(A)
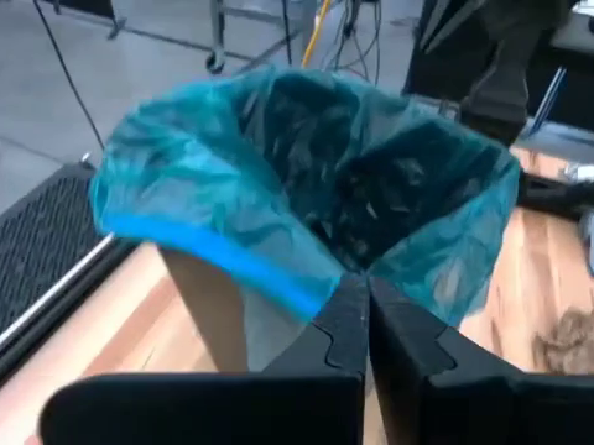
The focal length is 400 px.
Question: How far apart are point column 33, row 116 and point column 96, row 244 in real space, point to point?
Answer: 190 cm

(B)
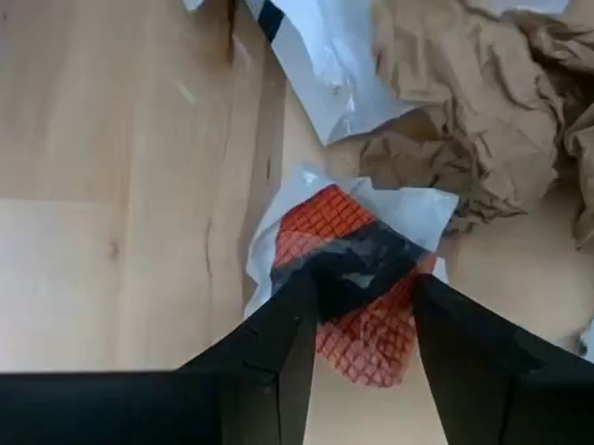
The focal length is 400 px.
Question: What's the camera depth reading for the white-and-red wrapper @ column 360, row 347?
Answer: 10 cm

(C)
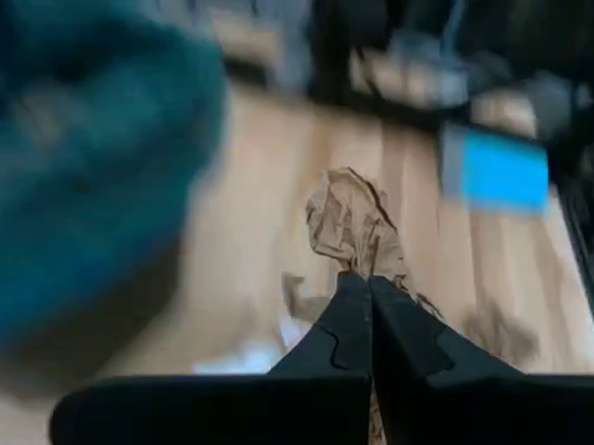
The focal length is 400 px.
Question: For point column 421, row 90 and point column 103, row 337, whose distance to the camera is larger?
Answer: point column 421, row 90

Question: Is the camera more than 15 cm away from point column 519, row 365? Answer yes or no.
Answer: yes

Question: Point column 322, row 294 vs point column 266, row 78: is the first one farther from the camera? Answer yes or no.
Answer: no

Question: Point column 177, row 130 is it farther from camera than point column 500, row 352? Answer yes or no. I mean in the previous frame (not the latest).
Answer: yes

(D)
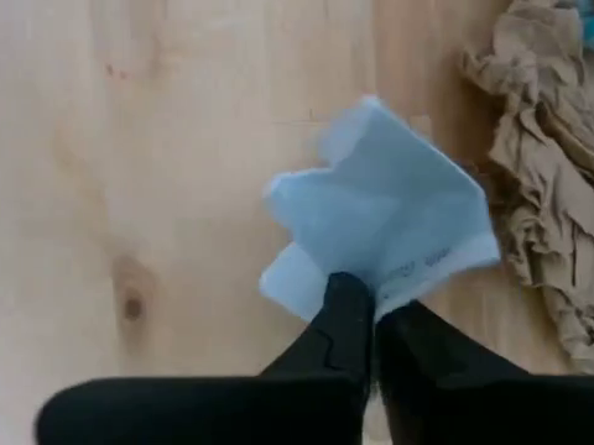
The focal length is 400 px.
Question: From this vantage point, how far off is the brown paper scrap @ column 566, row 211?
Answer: 9 cm

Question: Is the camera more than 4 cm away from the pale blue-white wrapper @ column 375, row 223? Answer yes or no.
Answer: yes

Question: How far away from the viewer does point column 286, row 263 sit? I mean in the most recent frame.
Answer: 10 cm

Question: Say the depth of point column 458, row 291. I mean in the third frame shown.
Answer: 42 cm

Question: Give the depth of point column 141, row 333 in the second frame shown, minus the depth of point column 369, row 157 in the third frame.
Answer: -42 cm

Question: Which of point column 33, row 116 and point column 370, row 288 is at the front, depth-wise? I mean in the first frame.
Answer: point column 370, row 288

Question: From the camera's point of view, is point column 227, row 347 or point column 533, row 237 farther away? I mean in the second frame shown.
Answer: point column 533, row 237

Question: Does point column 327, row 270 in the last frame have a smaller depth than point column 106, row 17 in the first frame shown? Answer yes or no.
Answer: yes

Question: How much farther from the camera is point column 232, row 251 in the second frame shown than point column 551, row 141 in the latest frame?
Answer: 2 cm

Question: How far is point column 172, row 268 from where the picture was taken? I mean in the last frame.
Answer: 10 cm

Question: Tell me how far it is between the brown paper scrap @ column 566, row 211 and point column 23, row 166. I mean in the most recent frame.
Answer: 13 cm

